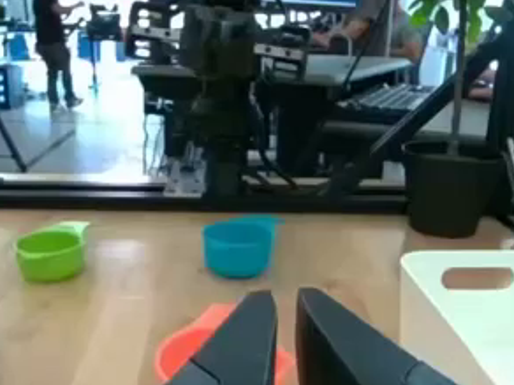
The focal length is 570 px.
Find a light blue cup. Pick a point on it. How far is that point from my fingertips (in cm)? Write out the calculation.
Where the fingertips would meet: at (286, 323), depth ≈ 11.0 cm
Light blue cup: at (238, 238), depth ≈ 59.7 cm
Ahead = object depth − fingertip depth = 59.7 − 11.0 = 48.7 cm
Right of the fingertips ≈ -0.5 cm
Down from the fingertips ≈ -0.4 cm
Total distance = √(ahead² + right² + down²) = √(48.7² + (-0.5)² + (-0.4)²) = 48.7 cm
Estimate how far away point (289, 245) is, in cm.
65.1
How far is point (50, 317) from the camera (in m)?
0.484
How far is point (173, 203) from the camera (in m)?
0.752
